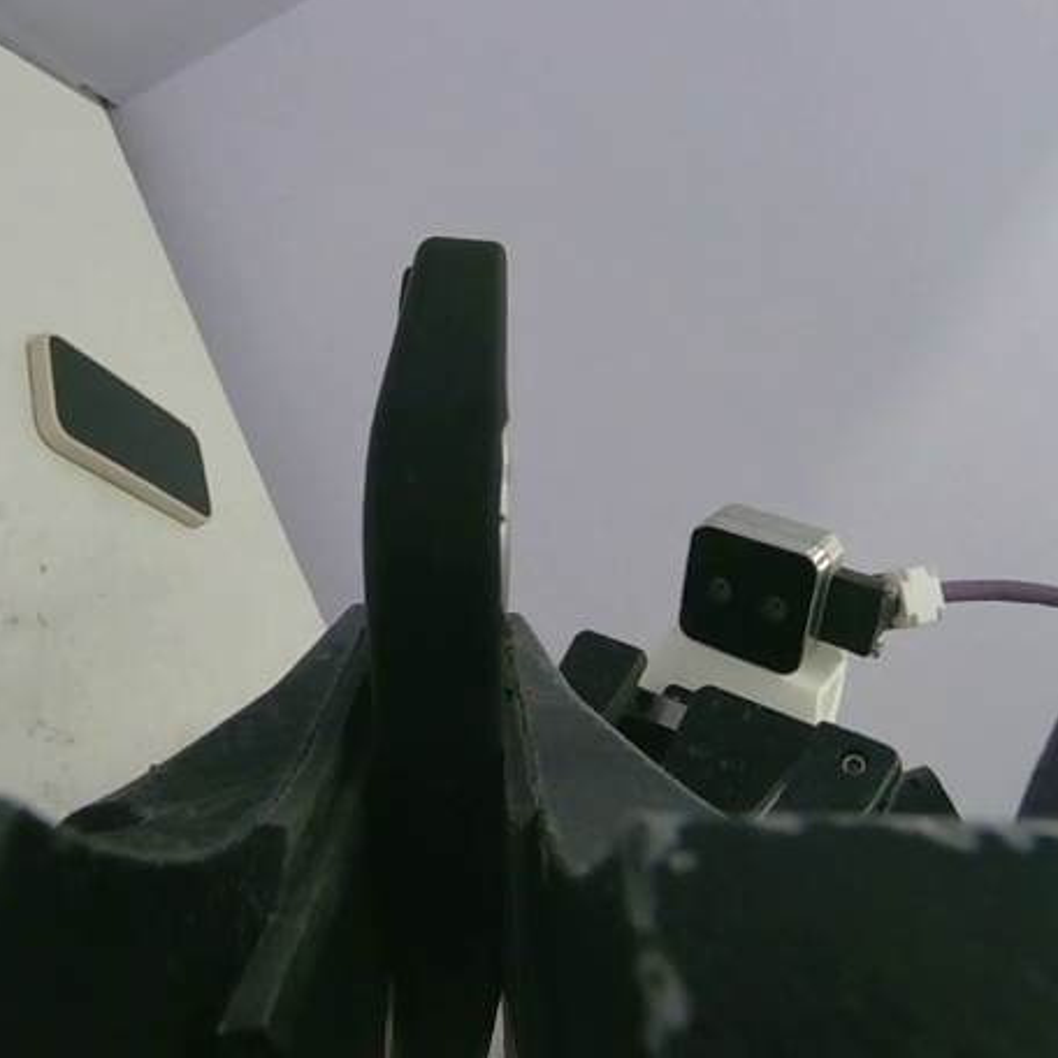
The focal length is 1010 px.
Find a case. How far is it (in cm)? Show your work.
Position in the image: (439, 458)
Endpoints: (374, 647), (502, 647)
Size in pixels = 502 − 374 = 128 px
Actual size ≈ 1.1 cm
Depth = focal length × actual size / size in pixels = 1010 × 1.1 / 128 = 8.7 cm
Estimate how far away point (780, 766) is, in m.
0.272
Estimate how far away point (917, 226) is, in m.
0.759
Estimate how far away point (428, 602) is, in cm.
8.4
